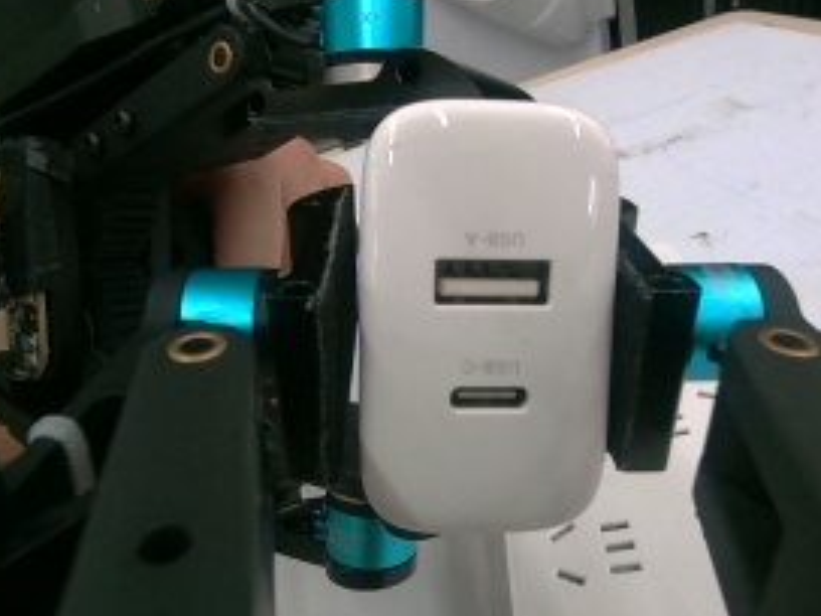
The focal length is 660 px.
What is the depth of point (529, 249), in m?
0.08
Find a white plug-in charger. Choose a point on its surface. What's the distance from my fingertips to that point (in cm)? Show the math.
Where the fingertips would meet: at (456, 315), depth ~ 11.2 cm
White plug-in charger: at (490, 173), depth ~ 8.2 cm
Ahead = object depth - fingertip depth = 8.2 - 11.2 = -3.0 cm
Right of the fingertips ~ 0.2 cm
Down from the fingertips ~ -1.9 cm
Total distance = sqrt(ahead**2 + right**2 + down**2) = sqrt((-3.0)**2 + 0.2**2 + (-1.9)**2) = 3.6 cm
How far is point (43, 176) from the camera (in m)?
0.13
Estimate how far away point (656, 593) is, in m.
0.16
